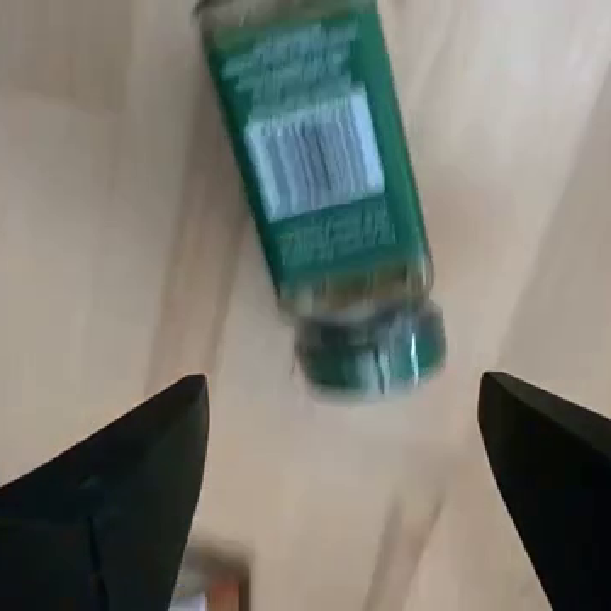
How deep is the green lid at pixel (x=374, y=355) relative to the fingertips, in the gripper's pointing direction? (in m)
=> 0.038 meters.
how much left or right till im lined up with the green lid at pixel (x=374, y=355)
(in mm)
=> Right: 11 millimeters.
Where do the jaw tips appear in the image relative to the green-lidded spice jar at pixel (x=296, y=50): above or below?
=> Below.
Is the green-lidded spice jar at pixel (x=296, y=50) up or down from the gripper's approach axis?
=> Up.
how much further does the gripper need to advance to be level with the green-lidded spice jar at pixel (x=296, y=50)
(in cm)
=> 4.1 centimeters.
